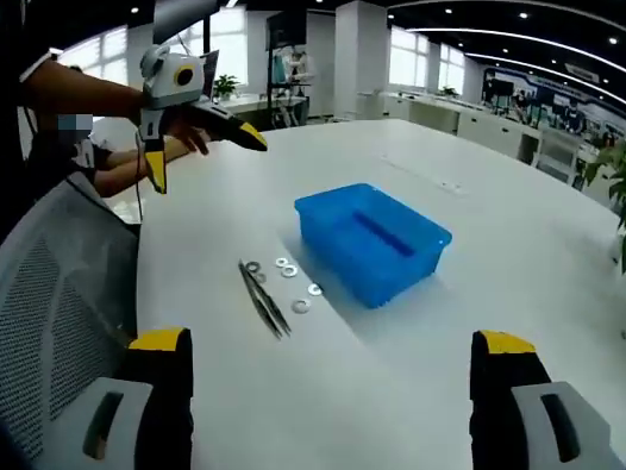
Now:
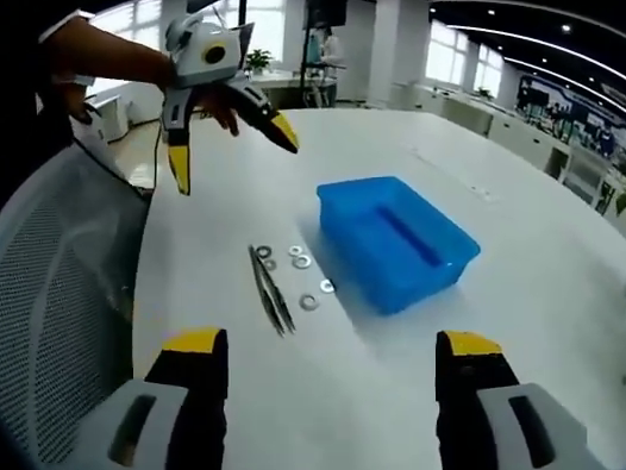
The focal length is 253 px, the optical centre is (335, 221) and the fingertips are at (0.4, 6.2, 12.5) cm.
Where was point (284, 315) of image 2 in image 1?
[280, 320]
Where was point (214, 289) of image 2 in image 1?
[211, 305]
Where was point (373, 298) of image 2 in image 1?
[358, 295]
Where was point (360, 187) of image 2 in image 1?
[334, 196]
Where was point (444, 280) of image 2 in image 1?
[422, 270]
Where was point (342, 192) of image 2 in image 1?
[318, 203]
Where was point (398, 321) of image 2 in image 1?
[383, 313]
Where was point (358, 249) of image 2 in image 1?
[340, 253]
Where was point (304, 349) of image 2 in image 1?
[300, 348]
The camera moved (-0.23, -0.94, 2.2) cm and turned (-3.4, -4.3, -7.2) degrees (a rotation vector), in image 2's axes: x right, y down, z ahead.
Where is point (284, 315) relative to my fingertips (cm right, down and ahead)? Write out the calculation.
Match in image 1: (280, 320)
Lens distortion: small
With the camera's turn undone = (280, 320) rotated by (3.4, 4.3, 7.2) degrees = (290, 296)
Shift in y = 296 - 315 = -19 px
Pixels from centre = 296 - 221 = 75 px
Depth = (focal length × move down - pixels from centre × move ahead) / shift = (253 × (-0.94) - 75 × 2.2) / (-19) = (-237.82 - 165) / (-19) = -402.82 / (-19) = 21.2 cm
Right of the camera ≈ -4.6 cm
Down from the camera ≈ 8.5 cm
From the fingertips = (right, down, depth) - fingertips = (-4.6, 8.5, 21.2) - (0.4, 6.2, 12.5) = (-5.0, 2.3, 8.7) cm
Would the fingertips close on that exact spot? no
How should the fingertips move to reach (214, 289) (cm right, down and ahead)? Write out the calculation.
Match in image 1: (211, 305)
Lens distortion: too large to triangulate
Depth ≈ 22.4 cm
Right of the camera ≈ -12.0 cm
Down from the camera ≈ 6.8 cm
From the fingertips = (right, down, depth) - fingertips = (-12.0, 6.8, 22.4) - (0.4, 6.2, 12.5) = (-12.4, 0.6, 9.9) cm
Would the fingertips close on that exact spot? no
